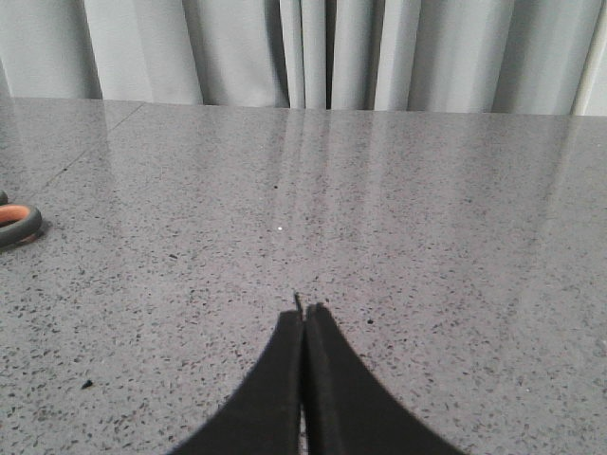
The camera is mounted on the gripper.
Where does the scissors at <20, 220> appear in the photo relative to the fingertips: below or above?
above

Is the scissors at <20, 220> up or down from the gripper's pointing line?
down

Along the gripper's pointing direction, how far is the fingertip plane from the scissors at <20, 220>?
roughly 17.7 cm

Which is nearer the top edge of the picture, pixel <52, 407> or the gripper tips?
the gripper tips

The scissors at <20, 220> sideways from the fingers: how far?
17.7 cm to the left

